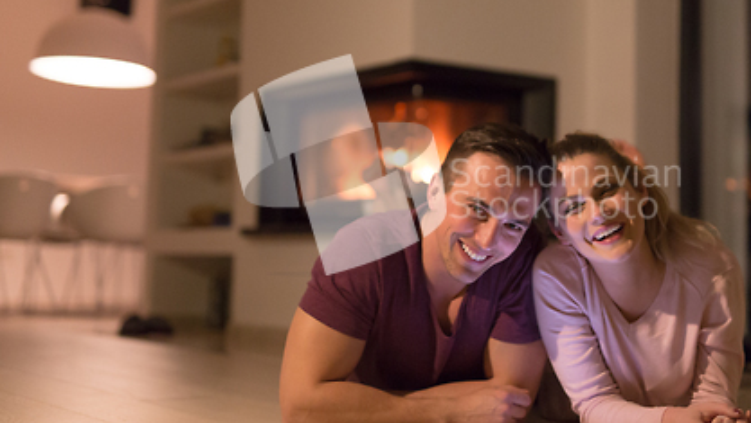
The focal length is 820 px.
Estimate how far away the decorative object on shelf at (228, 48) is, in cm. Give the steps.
Edge pixels: (226, 35), (226, 64)
Actual span ~ 16.4 cm
Span in pixels = 64 - 35 = 29 px
Distance from the camera = focal length * actual span / span in pixels = 820 * 16.4 / 29 = 463.7 cm
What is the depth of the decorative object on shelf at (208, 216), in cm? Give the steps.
Edge pixels: (187, 215), (231, 215)
Actual span ~ 24.4 cm
Span in pixels = 231 - 187 = 44 px
Distance from the camera = focal length * actual span / span in pixels = 820 * 24.4 / 44 = 454.7 cm
